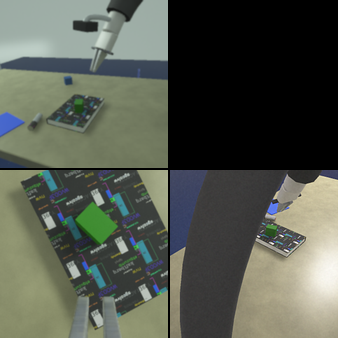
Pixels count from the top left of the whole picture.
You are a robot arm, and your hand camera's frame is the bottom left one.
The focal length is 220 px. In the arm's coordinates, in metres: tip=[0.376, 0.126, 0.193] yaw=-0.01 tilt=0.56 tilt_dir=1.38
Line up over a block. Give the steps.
Block: at (95, 223)
Where the gripper would land: (84, 273)
Error right in the picture ≈ 0.008 m
Error up in the picture ≈ 0.050 m
Picture right, in the arm's axes = (cos(yaw), sin(yaw)) = (cos(-0.01), sin(-0.01)) = (1.000, -0.010)
Picture up, in the arm's axes = (-sin(yaw), cos(yaw)) = (0.010, 1.000)
Move = error right × picture right + error up × picture up = 0.008 × (1.000, -0.010) + 0.050 × (0.010, 1.000) = (0.009, 0.050) m
Target = tip + move = (0.376, 0.126) + (0.009, 0.050) = (0.385, 0.176) m
Distance to move = √(0.009² + 0.050²) = 0.051 m
Lined up to begin with (within 0.02 m)? 0.051 ≥ 0.02, so no
